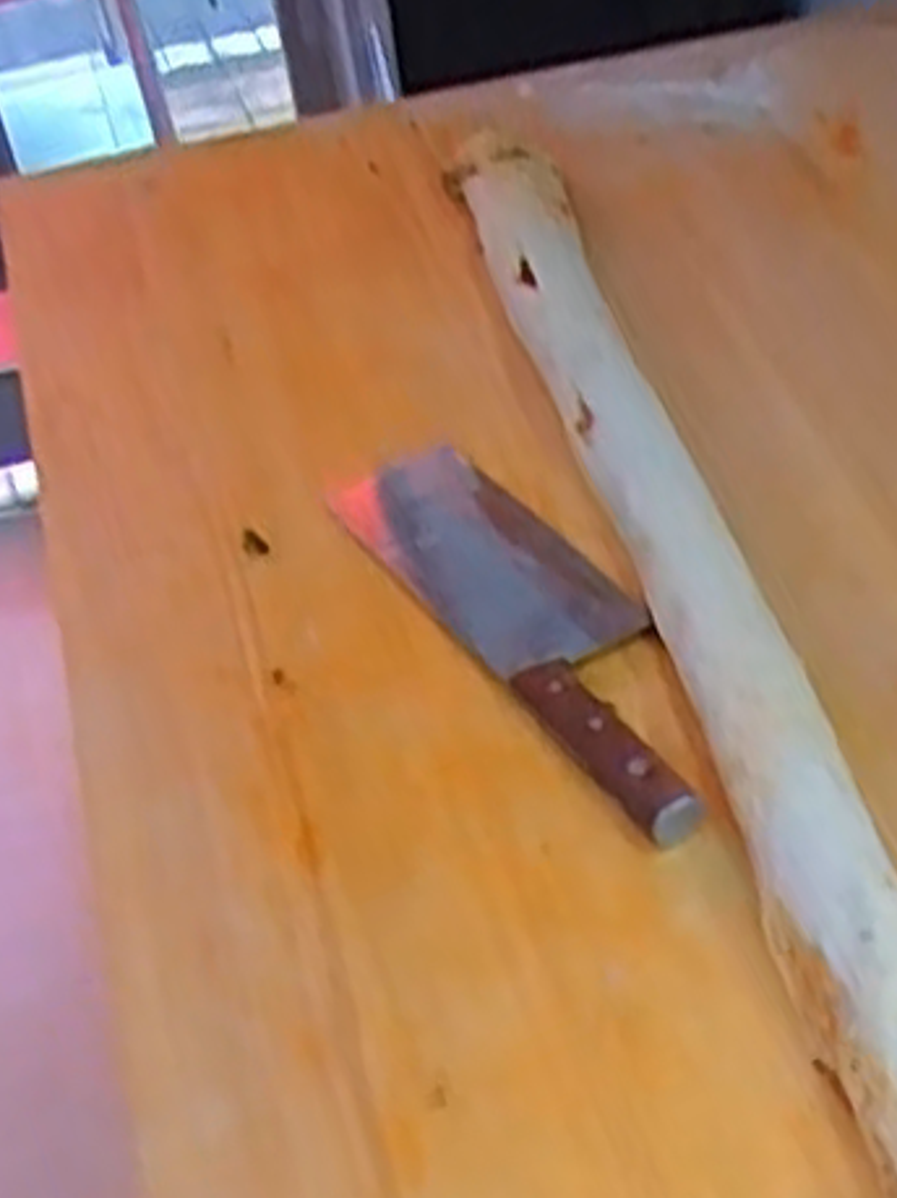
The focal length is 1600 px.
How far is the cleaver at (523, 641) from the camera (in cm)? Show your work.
Edge pixels: (364, 477), (700, 818)
Physical span ≈ 24.4 cm
Span in the image = √((700 - 364)² + (818 - 477)²) = 479 px
Distance = focal length × physical span / span in the image = 1600 × 24.4 / 479 = 81.5 cm
